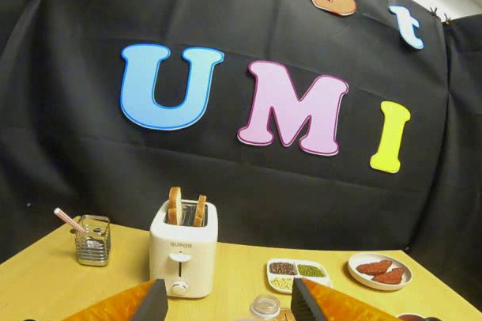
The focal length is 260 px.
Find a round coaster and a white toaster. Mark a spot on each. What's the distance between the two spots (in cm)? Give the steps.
Round coaster: at (286, 319), depth ≈ 41.2 cm
White toaster: at (184, 244), depth ≈ 40.9 cm
Offset across the image ≈ 25.4 cm
Depth offset = 41.2 − 40.9 = 0.3 cm
Distance = √(offset across the image² + depth offset²) = √(25.4² + 0.3²) = 25.4 cm
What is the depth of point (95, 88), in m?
0.690
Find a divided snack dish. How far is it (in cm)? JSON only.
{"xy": [286, 268], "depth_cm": 60.9}
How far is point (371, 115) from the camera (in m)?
0.859
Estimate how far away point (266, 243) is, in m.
0.865
